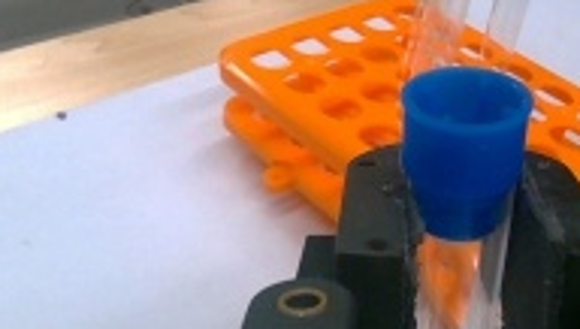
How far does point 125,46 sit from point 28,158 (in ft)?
0.456

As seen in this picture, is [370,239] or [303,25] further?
[303,25]

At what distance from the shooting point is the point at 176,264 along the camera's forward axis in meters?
0.260

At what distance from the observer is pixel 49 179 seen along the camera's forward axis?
0.295 meters

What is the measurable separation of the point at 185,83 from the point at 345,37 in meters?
0.091

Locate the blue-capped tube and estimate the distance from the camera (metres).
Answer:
[463,149], 0.085 metres

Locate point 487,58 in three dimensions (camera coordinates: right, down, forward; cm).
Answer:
(9.4, -5.0, 30.2)

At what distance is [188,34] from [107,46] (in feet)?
0.167

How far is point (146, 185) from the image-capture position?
29.4 cm

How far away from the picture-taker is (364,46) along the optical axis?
303mm

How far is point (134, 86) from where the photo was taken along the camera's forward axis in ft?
1.283

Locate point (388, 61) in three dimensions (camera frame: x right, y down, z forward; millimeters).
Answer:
(46, -48, 304)

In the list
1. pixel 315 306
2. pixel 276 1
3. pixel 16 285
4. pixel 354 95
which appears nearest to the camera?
pixel 315 306

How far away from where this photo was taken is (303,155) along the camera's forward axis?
28.1 cm

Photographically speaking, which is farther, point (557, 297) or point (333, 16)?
point (333, 16)

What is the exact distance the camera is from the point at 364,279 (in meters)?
0.077

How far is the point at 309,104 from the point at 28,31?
1607 mm

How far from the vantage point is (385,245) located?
78 millimetres
